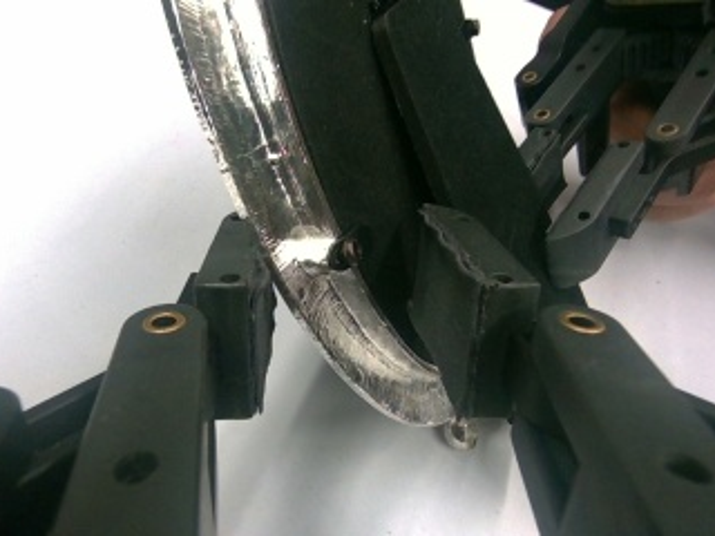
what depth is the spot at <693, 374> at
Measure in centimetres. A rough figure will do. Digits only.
21
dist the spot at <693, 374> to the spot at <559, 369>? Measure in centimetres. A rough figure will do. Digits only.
18
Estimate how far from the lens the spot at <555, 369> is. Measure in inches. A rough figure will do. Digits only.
3
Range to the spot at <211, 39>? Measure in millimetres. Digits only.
76
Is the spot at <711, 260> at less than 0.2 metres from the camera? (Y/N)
N.
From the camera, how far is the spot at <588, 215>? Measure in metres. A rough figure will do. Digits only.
0.14
